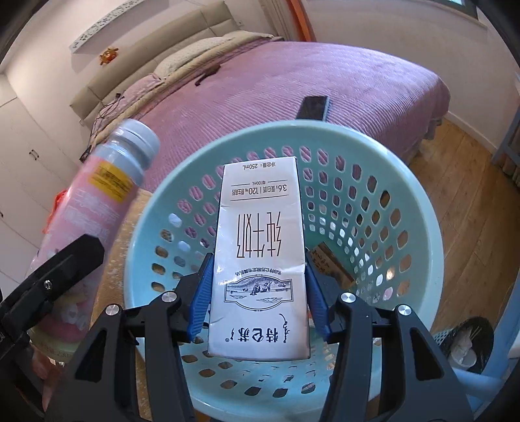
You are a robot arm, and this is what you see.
Distance from the bottle @ (97, 201) to the white milk carton @ (260, 247)? Answer: 4.0 inches.
How wide does the white milk carton measure? Answer: 2.1 inches.
From where the camera stands, is the white milk carton or the brown box closer? Answer: The white milk carton.
How far is the bottle from where the picture was taken? Answer: 3.5 inches.
camera to the basket distance pls Answer: 4.1 inches.
